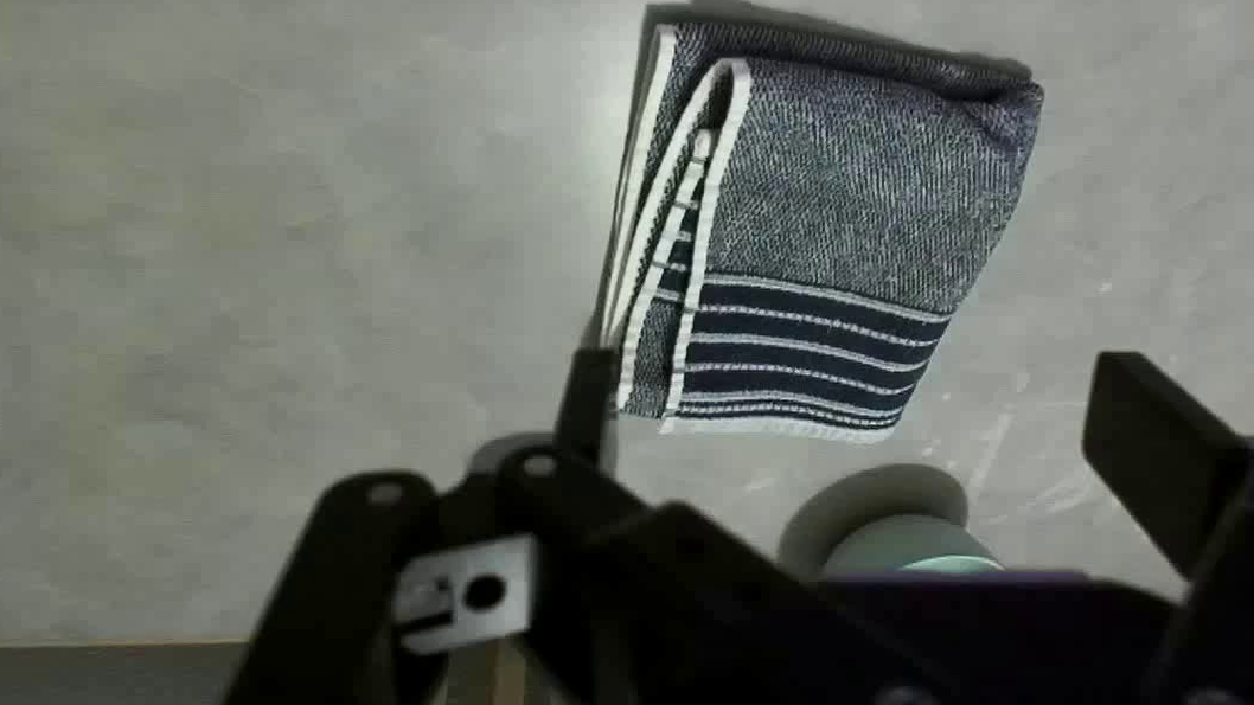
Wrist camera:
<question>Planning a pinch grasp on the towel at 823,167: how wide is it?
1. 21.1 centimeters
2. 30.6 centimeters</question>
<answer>1</answer>
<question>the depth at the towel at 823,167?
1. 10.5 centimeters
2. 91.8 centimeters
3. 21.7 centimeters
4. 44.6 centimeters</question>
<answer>4</answer>
